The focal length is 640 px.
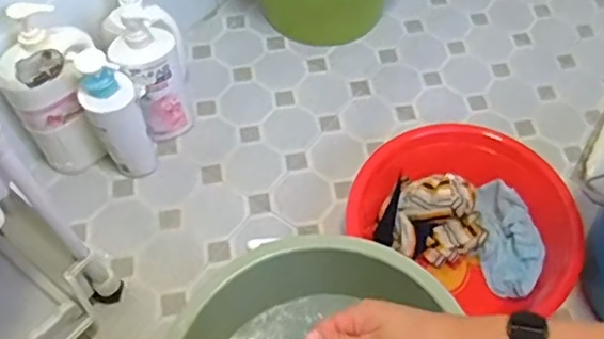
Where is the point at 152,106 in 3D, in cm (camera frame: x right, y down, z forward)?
(-22.8, -10.0, 102.7)

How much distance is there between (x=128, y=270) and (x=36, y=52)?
0.335m

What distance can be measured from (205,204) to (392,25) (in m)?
0.504

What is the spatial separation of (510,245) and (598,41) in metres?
0.521

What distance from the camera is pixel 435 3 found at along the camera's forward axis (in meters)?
1.268

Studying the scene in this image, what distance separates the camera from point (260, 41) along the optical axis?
123.1cm

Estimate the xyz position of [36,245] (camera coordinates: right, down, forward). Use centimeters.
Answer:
(-37.1, 10.6, 98.0)

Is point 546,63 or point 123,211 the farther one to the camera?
point 546,63

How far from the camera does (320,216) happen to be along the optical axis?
101.5 cm

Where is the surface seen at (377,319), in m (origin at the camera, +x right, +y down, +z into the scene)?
(0.055, 0.109, 0.471)

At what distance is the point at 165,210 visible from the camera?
1055mm

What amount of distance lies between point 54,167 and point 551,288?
0.787 meters

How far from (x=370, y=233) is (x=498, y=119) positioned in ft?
1.166

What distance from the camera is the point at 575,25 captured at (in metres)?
1.227

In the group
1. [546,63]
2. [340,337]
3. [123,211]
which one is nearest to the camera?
[340,337]

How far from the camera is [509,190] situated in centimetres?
97.9

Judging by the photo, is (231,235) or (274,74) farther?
(274,74)

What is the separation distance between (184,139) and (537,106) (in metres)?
0.630

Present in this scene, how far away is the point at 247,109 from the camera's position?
114.5cm

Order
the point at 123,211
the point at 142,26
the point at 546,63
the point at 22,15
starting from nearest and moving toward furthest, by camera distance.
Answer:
the point at 22,15 → the point at 142,26 → the point at 123,211 → the point at 546,63

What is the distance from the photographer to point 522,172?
37.86 inches

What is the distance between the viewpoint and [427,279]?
0.671 metres

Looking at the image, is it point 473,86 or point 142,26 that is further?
point 473,86
